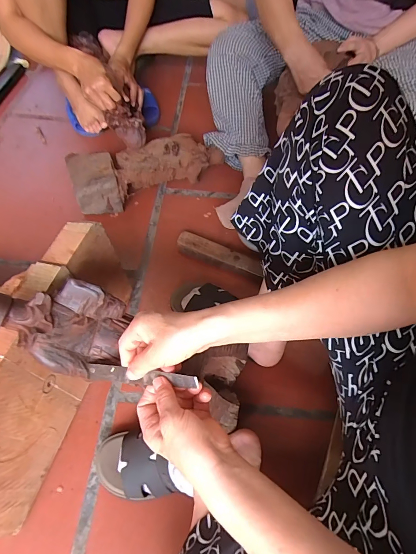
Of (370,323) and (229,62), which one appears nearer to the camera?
(370,323)

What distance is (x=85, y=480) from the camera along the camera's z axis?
495mm

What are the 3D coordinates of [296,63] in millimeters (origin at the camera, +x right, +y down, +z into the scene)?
(188, -455, 672)

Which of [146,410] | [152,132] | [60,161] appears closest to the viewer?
[146,410]

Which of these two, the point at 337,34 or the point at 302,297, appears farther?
the point at 337,34

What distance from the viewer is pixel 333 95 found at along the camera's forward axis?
0.335m

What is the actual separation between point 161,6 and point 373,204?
1.038 m

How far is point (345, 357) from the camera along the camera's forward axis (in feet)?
1.232

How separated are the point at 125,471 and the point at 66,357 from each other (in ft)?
0.687

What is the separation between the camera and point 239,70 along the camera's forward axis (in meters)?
0.780

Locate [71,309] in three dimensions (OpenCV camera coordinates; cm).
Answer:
(-16.3, 3.9, 37.7)

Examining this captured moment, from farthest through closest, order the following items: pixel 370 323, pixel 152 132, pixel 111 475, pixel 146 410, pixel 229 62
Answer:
pixel 152 132, pixel 229 62, pixel 111 475, pixel 146 410, pixel 370 323

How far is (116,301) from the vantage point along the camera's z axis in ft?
1.322

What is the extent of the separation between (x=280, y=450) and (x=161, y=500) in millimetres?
202

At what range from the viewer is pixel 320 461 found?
0.515 m

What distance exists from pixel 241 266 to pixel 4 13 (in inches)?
30.99

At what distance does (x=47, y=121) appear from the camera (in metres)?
0.944

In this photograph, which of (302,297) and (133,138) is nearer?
(302,297)

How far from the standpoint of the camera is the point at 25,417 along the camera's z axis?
16.39 inches

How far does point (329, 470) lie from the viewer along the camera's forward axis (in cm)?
41.3

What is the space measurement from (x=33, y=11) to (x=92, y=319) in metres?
0.791

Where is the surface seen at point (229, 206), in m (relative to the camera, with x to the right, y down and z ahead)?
(0.045, -0.148, 0.664)

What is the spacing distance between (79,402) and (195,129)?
0.781 metres
